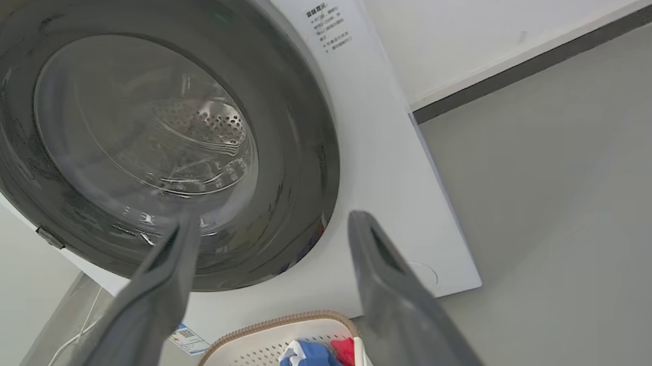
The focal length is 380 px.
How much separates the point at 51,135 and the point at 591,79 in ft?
3.57

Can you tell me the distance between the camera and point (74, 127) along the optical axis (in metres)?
0.48

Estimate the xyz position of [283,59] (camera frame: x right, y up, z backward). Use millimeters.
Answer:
(-40, 113, -349)

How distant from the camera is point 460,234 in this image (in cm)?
56.8

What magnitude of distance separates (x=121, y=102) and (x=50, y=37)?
0.12m

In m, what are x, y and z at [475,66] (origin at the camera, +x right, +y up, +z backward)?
(0.374, 0.295, -1.038)

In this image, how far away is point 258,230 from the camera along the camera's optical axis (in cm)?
50.2

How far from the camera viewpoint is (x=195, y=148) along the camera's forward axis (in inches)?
20.44

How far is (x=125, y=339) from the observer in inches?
2.66

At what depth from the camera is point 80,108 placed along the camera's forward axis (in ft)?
1.53

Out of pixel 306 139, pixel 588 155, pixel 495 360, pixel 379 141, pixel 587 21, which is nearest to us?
pixel 306 139

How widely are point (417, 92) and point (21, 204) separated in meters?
0.94

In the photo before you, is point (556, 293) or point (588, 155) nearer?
point (556, 293)

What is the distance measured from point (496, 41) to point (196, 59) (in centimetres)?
85.5

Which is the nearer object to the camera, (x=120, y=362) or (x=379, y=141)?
(x=120, y=362)

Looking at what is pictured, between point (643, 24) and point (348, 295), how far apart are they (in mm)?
967

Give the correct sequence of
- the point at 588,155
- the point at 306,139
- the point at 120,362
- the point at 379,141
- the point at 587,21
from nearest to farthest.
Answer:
the point at 120,362
the point at 306,139
the point at 379,141
the point at 588,155
the point at 587,21

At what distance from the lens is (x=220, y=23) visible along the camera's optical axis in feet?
1.11

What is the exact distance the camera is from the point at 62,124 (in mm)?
479

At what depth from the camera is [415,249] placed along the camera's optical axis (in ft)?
1.90

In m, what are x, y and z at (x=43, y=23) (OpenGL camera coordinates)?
(-0.289, 0.166, -0.352)

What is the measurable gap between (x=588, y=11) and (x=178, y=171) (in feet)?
3.29

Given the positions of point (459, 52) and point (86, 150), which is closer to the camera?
point (86, 150)
